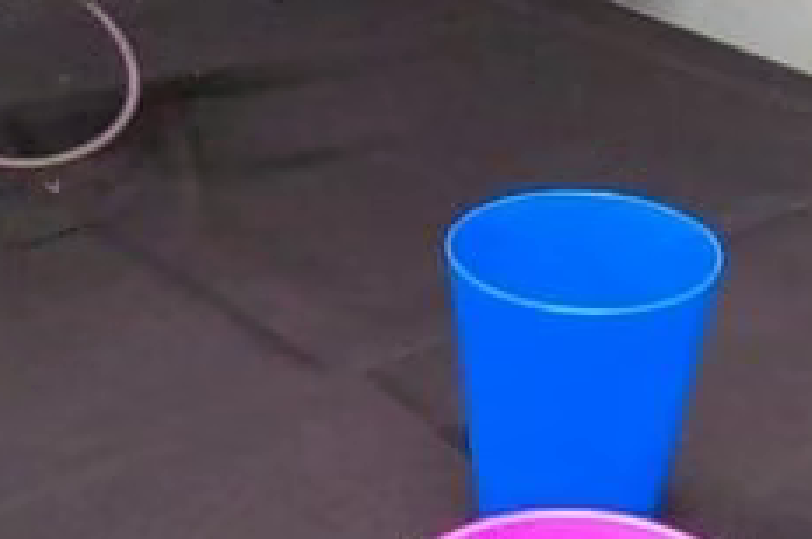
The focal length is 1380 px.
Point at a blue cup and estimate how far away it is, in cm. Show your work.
Pixel: (593, 411)
Edge pixels: (460, 351), (701, 351)
Size in pixels = 701 - 460 = 241 px
True size ≈ 5.5 cm
Distance = focal length * true size / size in pixels = 1380 * 5.5 / 241 = 31.5 cm
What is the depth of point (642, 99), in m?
0.632
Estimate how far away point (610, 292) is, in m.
0.352
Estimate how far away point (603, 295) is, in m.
0.353
